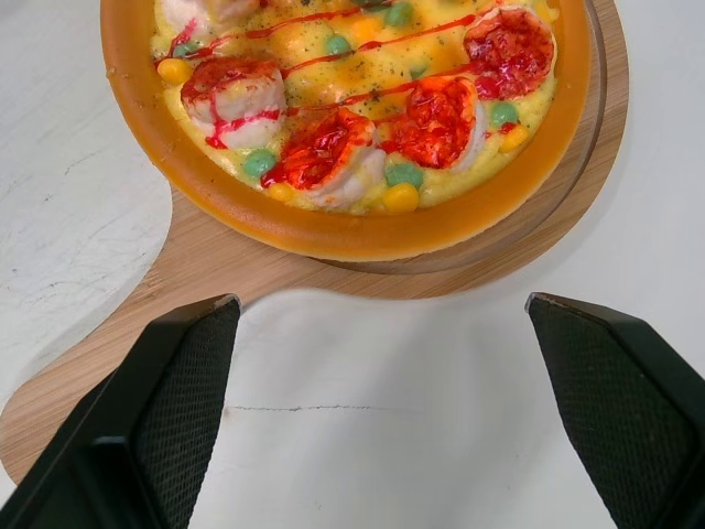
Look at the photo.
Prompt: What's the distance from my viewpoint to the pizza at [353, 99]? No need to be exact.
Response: 14 cm

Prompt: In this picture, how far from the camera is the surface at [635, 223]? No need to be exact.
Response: 17 cm

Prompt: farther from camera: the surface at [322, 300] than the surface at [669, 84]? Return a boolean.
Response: False

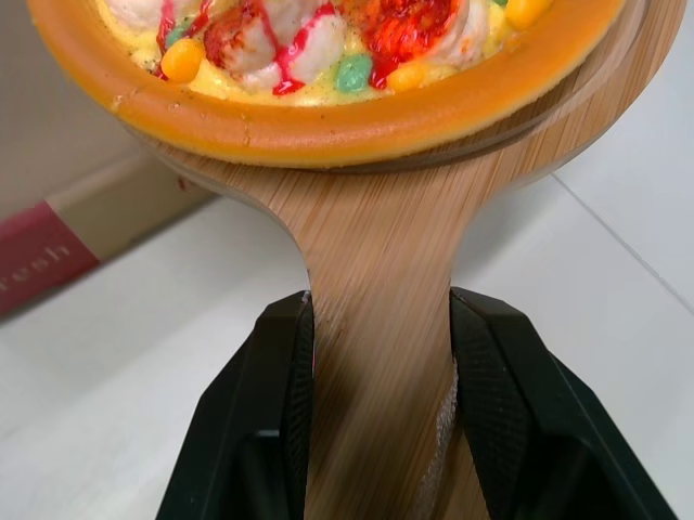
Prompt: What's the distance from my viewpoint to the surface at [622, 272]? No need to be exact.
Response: 24 cm

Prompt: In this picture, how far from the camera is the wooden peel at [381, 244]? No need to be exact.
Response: 10 cm

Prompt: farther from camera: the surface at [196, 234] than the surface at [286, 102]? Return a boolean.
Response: True

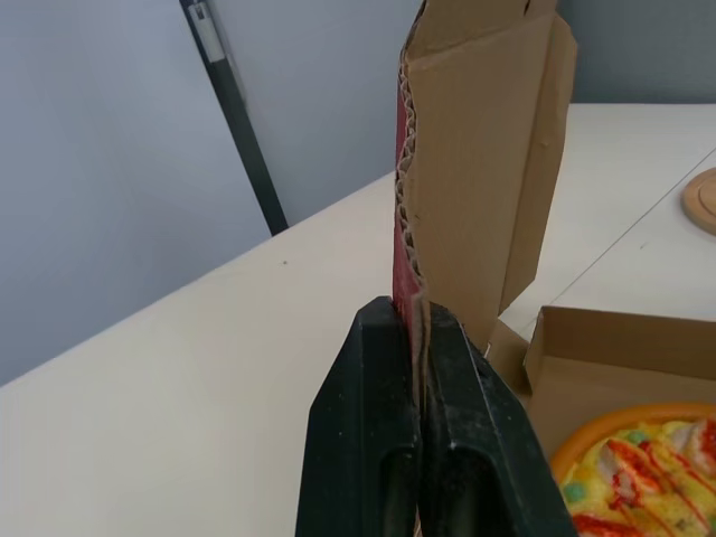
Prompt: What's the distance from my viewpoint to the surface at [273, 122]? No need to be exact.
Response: 79 cm

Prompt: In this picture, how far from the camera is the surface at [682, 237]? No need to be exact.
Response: 40 cm

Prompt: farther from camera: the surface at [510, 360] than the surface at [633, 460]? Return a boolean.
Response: True

